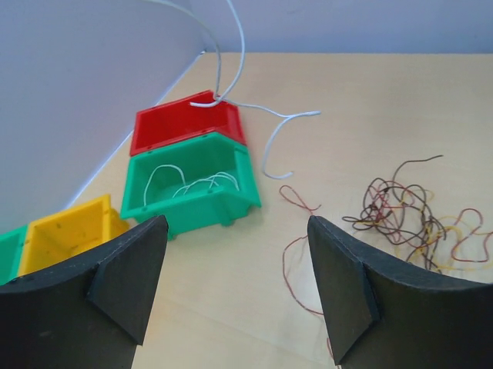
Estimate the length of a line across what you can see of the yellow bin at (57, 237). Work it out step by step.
True span ≈ 12.5 cm
Opposite edges: (23, 250), (118, 215)
Span in pixels = √((118 - 23)² + (250 - 215)²) = 101 px
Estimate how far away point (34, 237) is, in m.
0.40
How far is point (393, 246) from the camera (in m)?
0.36
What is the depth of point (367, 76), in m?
0.58
